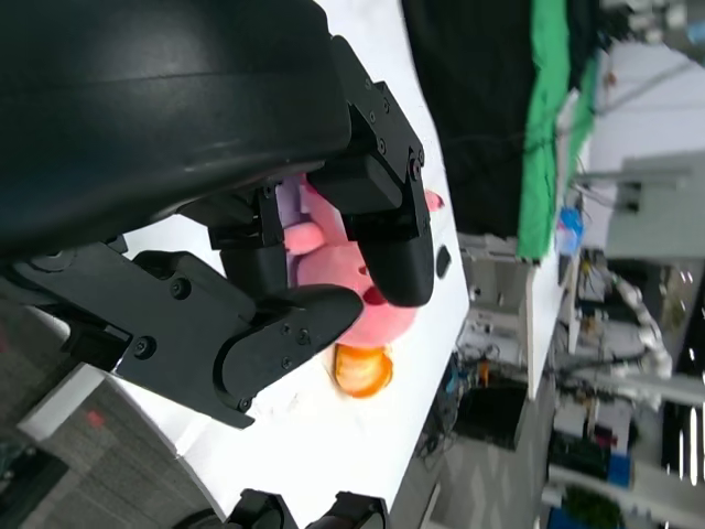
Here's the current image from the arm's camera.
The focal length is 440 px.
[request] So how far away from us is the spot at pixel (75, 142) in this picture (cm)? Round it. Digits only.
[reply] 6
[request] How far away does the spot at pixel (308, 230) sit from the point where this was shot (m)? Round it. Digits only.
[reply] 0.38
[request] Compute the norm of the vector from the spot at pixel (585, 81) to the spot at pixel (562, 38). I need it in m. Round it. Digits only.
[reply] 0.36
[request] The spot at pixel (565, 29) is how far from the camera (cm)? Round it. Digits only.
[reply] 92
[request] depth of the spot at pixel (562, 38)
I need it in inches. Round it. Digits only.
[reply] 36
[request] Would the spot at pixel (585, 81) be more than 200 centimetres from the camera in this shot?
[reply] Nope
